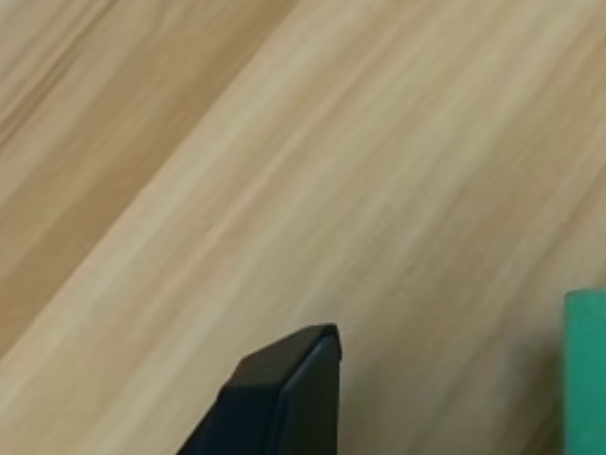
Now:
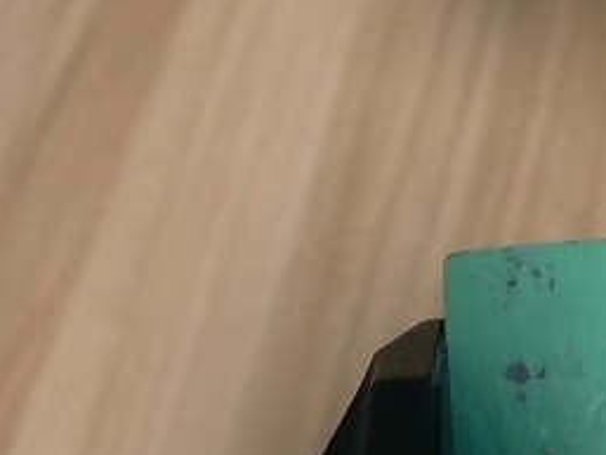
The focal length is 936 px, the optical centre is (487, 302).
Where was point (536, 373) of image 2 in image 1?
moved
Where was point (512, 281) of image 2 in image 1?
moved
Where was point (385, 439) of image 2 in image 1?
on the gripper
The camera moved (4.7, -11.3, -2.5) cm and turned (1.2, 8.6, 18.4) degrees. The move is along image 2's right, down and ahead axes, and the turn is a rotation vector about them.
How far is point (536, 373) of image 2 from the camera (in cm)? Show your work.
Match in image 1: it moved, so can't triangulate
Depth ≈ 11.7 cm
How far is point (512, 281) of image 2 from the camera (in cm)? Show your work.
Match in image 1: it moved, so can't triangulate
Depth ≈ 12.1 cm
